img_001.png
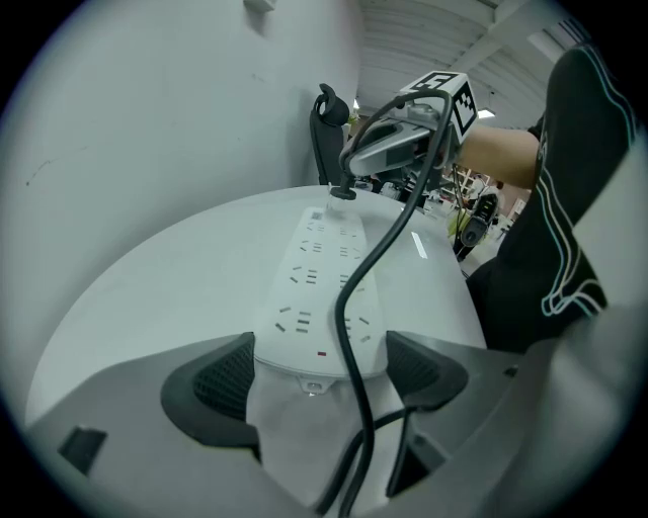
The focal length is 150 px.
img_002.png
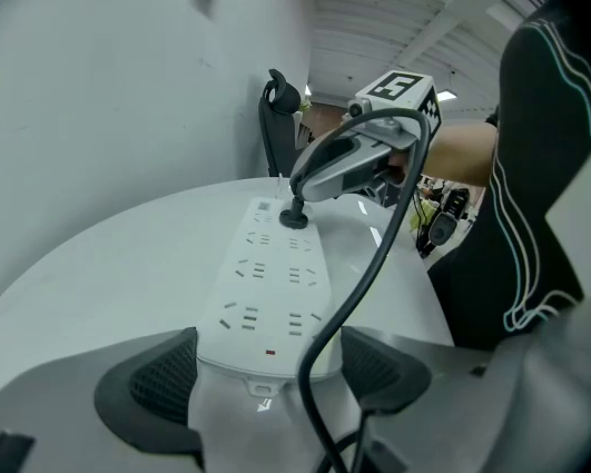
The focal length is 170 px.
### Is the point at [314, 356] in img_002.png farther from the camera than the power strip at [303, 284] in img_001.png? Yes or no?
No.

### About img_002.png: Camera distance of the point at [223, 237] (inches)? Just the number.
8.4

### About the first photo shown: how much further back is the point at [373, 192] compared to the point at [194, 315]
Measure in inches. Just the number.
37.5

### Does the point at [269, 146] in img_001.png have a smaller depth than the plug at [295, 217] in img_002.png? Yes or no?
No.

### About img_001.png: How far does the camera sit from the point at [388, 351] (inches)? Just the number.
3.7

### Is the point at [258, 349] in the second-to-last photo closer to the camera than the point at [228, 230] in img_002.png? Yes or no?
Yes.

